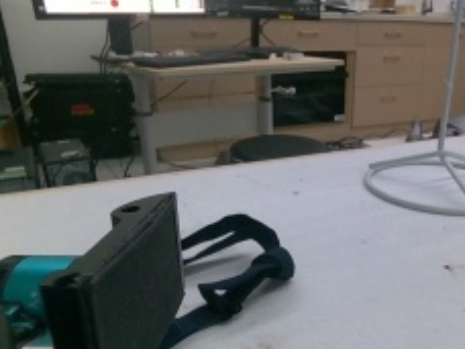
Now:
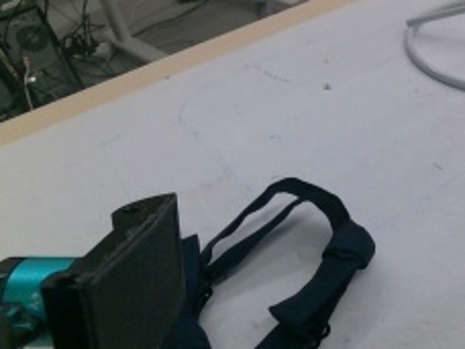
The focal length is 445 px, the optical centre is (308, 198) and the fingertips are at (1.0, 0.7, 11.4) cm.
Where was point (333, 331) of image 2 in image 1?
[244, 315]
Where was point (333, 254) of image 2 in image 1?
[259, 260]
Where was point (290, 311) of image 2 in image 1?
[214, 288]
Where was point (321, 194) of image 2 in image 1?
[261, 228]
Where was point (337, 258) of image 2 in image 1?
[261, 262]
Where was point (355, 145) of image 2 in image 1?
[305, 224]
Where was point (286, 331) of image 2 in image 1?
[207, 307]
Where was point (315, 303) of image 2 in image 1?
[234, 284]
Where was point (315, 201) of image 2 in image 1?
[256, 236]
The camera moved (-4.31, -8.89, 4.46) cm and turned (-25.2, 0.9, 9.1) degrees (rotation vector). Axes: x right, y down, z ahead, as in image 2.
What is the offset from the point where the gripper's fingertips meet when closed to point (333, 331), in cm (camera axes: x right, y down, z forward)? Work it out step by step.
Match in image 1: (244, 315)
Lens distortion: small
With the camera's turn undone = (244, 315) rotated by (25.2, -0.9, -9.1) degrees = (242, 126)
Parallax in y = 126 - 331 = -205 px
Pixels from centre = 126 - 198 = -72 px
Depth = (focal length * move down - pixels from centre * move ahead) / parallax = (445 * (-8.89) - (-72) * 4.46) / (-205) = (-3956.05 - (-321.12)) / (-205) = -3634.93 / (-205) = 17.7 cm
Right of the camera = (x - centre x) * depth / focal length = (333 - 308) * 17.7 / 445 = 1.0 cm
Down from the camera = (y - centre y) * depth / focal length = (331 - 198) * 17.7 / 445 = 5.3 cm
From the fingertips = (right, down, depth) - fingertips = (1.0, 5.3, 17.7) - (1.0, 0.7, 11.4) = (0.0, 4.6, 6.3) cm
Would closing now pinch that exact spot? no
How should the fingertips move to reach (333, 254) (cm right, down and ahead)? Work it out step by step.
Match in image 1: (259, 260)
Lens distortion: small
With the camera's turn undone = (259, 260) rotated by (25.2, -0.9, -9.1) degrees = (245, 69)
Parallax in y = 69 - 254 = -185 px
Pixels from centre = 69 - 198 = -129 px
Depth = (focal length * move down - pixels from centre * move ahead) / parallax = (445 * (-8.89) - (-129) * 4.46) / (-185) = (-3956.05 - (-575.34)) / (-185) = -3380.71 / (-185) = 18.3 cm
Right of the camera = (x - centre x) * depth / focal length = (333 - 308) * 18.3 / 445 = 1.0 cm
Down from the camera = (y - centre y) * depth / focal length = (254 - 198) * 18.3 / 445 = 2.3 cm
From the fingertips = (right, down, depth) - fingertips = (1.0, 2.3, 18.3) - (1.0, 0.7, 11.4) = (0.0, 1.6, 6.9) cm
Would closing now pinch that exact spot? no
